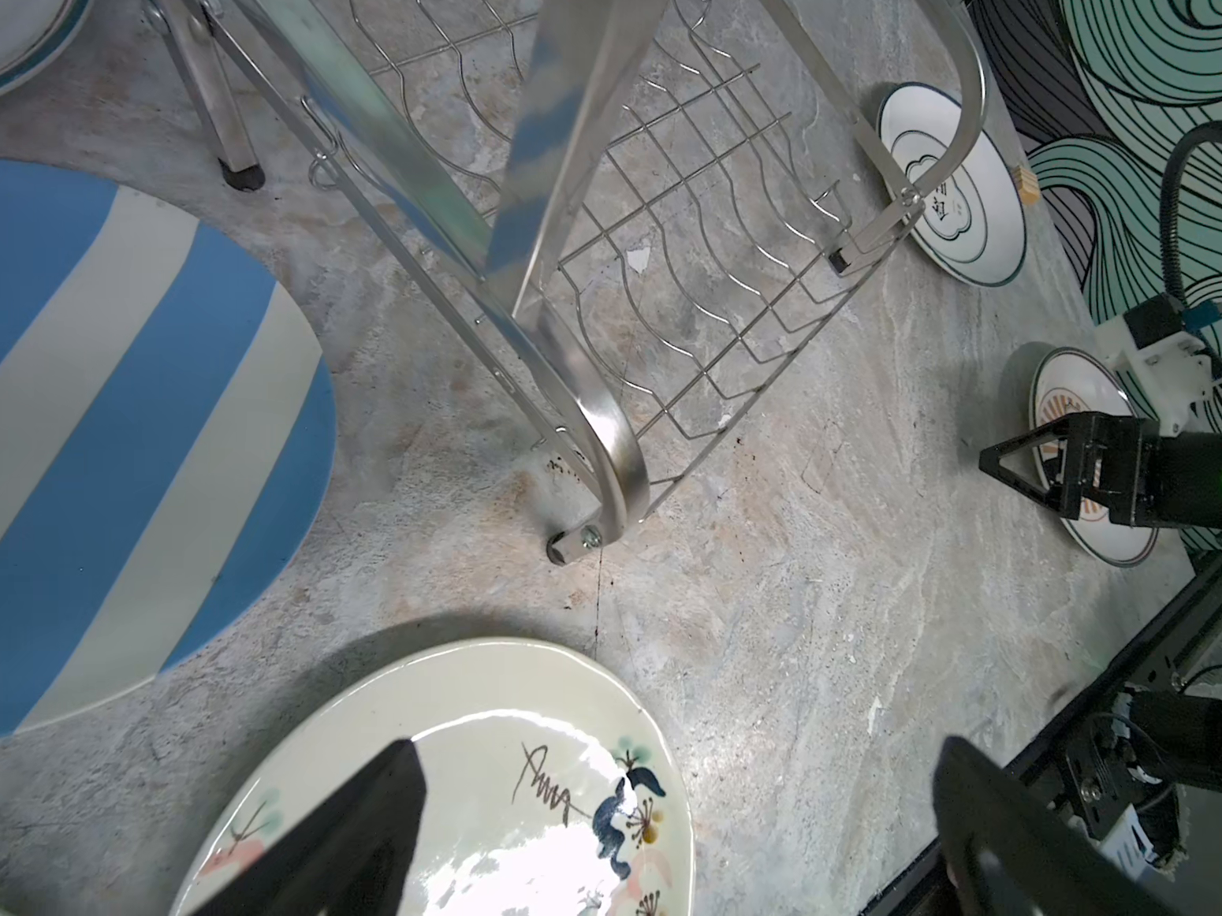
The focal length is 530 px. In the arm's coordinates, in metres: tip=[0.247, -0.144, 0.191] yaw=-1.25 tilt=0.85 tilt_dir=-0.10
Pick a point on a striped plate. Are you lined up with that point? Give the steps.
Striped plate: pixel (96, 428)
Spot straight below the gripper: (516, 682)
Offset right in the picture: about -0.166 m
Offset up in the picture: about 0.094 m
Picture right, in the arm's axes = (cos(yaw), sin(yaw)) = (cos(-1.25), sin(-1.25)) = (0.315, -0.949)
Picture up, in the arm's axes = (-sin(yaw), cos(yaw)) = (0.949, 0.315)
Move = offset right * picture right + offset up * picture up = -0.166 * (0.315, -0.949) + 0.094 * (0.949, 0.315) = (0.037, 0.187) m
Goal = tip + move = (0.247, -0.144) + (0.037, 0.187) = (0.284, 0.043) m
Length of the move = sqrt(0.037^2 + 0.187^2) = 0.191 m
Lined up (within 0.02 m)? 0.191 >= 0.02, so no
